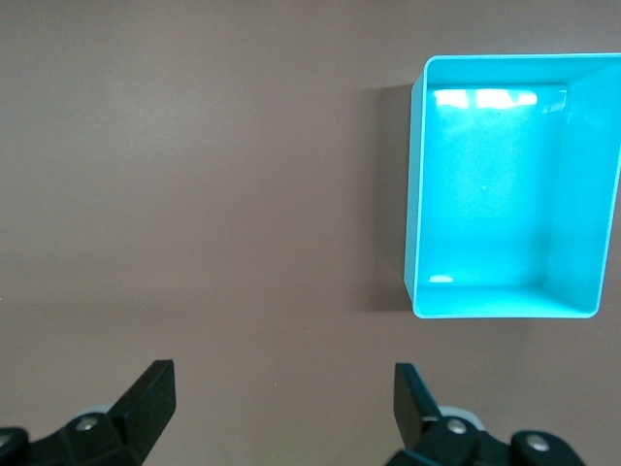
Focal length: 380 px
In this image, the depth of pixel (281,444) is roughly 64.5 centimeters.
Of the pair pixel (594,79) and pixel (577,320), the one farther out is pixel (577,320).
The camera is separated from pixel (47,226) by 57.6 centimeters.
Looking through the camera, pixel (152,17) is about 51.5 centimeters away.
